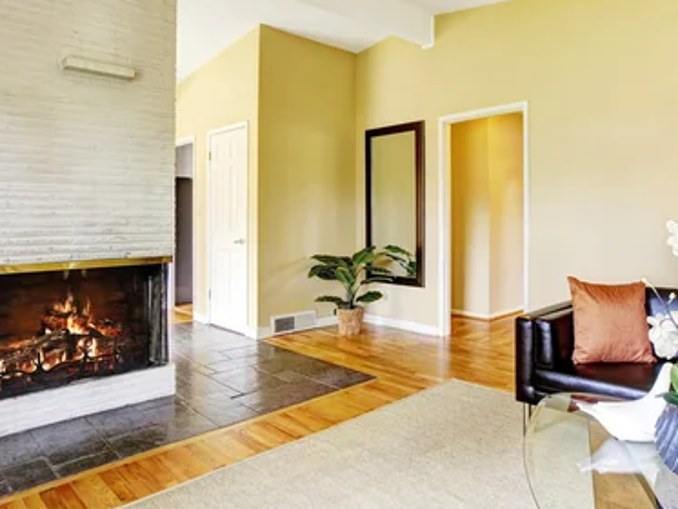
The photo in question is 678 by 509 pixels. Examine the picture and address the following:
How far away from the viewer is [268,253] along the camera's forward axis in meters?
4.98

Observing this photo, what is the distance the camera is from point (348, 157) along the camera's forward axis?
5.62 m

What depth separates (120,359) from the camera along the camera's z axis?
3331mm

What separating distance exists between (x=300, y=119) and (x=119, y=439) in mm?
3380

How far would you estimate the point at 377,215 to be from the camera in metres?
5.58

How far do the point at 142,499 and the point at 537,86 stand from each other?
3.92 m

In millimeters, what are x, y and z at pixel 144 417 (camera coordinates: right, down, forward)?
(-1116, 925, 3104)

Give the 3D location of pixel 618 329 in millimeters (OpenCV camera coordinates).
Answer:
(1420, 376, 2657)

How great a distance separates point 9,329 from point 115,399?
72cm

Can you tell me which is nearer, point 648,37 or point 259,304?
point 648,37

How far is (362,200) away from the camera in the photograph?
5.69 metres

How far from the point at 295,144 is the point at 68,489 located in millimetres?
3585

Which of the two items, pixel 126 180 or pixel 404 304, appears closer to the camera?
pixel 126 180

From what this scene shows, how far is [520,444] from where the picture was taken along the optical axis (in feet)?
8.72

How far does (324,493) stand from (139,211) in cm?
202

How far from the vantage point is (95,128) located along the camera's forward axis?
3.06 metres

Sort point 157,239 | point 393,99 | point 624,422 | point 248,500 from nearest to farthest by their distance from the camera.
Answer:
point 624,422 < point 248,500 < point 157,239 < point 393,99

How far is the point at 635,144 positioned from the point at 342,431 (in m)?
2.89

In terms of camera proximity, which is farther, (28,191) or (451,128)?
(451,128)

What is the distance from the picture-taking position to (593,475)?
64.4 inches

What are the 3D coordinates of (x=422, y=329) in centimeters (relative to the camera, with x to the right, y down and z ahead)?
(83, 73, 520)

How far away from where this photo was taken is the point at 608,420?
5.83 ft

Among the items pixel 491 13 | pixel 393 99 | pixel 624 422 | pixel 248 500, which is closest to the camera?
pixel 624 422
